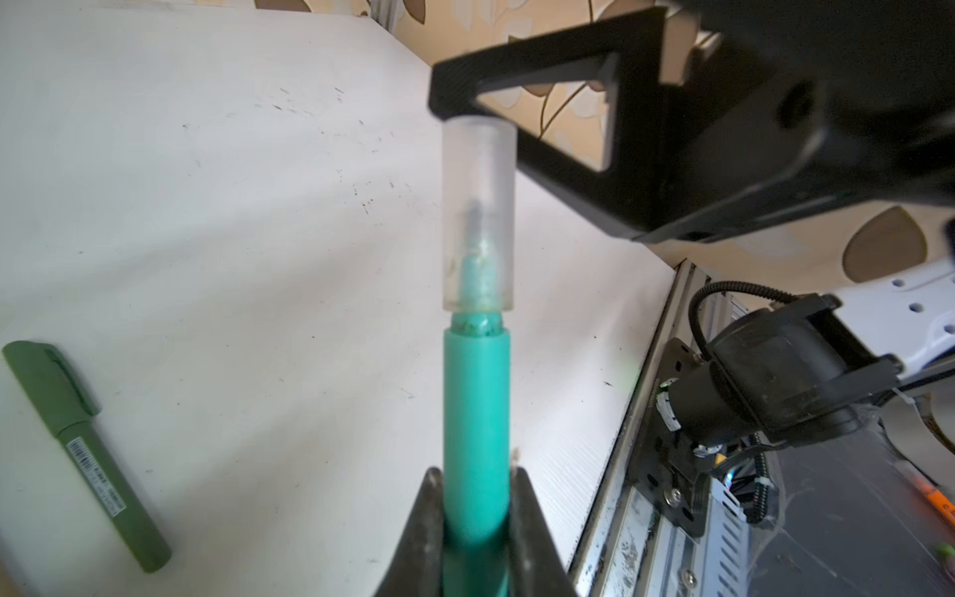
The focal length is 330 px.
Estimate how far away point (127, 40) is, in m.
0.348
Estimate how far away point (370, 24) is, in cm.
60.8
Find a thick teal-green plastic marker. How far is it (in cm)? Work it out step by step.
Pixel: (465, 504)
Endpoints: (444, 454), (509, 455)
Apparent size = sqrt((509 - 444)^2 + (455 - 454)^2) = 65 px
Actual size: about 1.3 cm
Depth = focal length * actual size / apparent size = 330 * 1.3 / 65 = 6.6 cm
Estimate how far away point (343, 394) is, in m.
0.229
